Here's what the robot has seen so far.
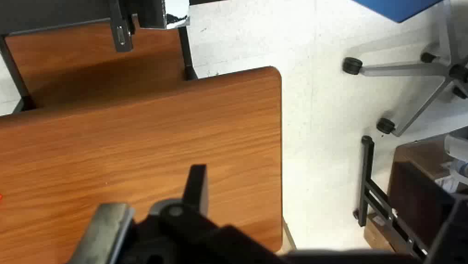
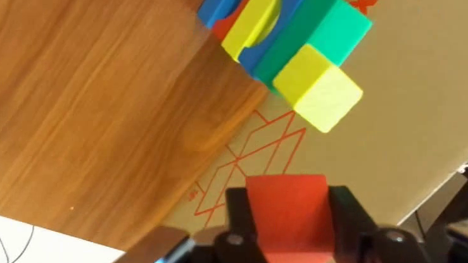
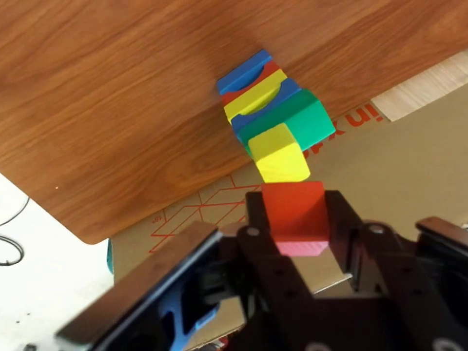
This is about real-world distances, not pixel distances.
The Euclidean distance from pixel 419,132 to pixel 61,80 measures 37.4 cm.
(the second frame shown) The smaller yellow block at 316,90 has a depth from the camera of 24.3 cm.
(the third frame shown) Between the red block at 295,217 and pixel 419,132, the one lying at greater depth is pixel 419,132.
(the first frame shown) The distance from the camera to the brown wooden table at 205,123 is 42.4 cm.
